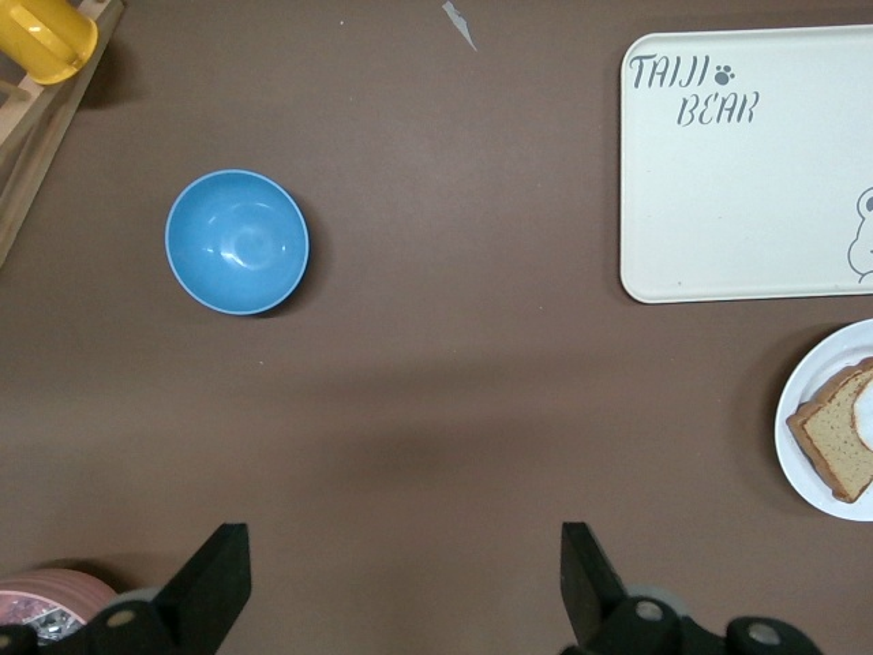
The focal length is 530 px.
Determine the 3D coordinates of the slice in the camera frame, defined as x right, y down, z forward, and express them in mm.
(395, 96, 541)
